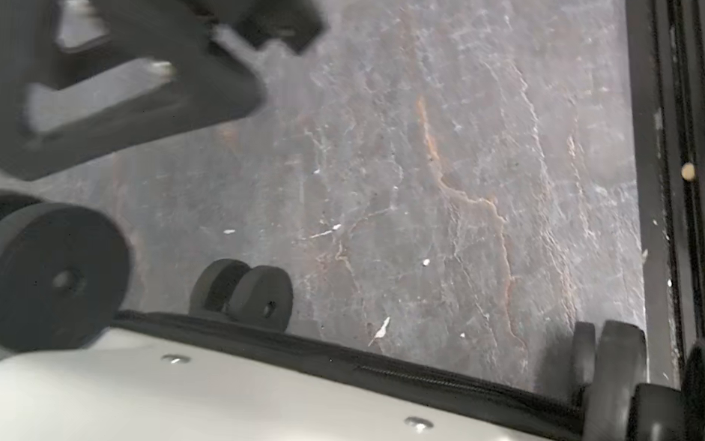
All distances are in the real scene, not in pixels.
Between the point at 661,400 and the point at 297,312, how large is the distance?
30.1cm

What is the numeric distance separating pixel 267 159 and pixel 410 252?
145mm

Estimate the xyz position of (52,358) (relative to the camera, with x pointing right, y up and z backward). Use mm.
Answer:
(-93, -43, -198)

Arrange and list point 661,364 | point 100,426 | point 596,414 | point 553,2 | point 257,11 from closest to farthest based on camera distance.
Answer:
point 596,414 → point 257,11 → point 100,426 → point 661,364 → point 553,2

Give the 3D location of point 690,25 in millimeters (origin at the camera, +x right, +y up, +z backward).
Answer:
(263, 145, -341)

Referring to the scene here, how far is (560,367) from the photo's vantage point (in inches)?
12.46

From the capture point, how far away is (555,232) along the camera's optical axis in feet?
1.123

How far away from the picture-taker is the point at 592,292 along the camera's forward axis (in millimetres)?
321

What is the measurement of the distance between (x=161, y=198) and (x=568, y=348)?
1.133ft

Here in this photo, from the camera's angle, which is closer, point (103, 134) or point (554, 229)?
point (103, 134)

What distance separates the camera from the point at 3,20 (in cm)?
15.4

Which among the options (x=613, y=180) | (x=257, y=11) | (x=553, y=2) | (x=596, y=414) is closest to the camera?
(x=596, y=414)

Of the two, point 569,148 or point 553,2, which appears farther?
point 553,2

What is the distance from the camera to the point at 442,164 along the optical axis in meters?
0.391

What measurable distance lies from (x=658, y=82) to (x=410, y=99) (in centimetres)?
19.9

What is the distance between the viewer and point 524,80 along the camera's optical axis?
1.264ft

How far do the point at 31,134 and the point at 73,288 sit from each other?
0.254 feet

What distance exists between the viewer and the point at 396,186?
15.72 inches

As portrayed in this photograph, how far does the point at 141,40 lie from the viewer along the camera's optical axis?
0.499 ft

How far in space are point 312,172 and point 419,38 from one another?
5.48 inches

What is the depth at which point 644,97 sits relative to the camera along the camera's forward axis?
13.57 inches

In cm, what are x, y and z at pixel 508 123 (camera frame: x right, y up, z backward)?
(12.3, 7.2, -38.0)

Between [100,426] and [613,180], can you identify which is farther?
[613,180]
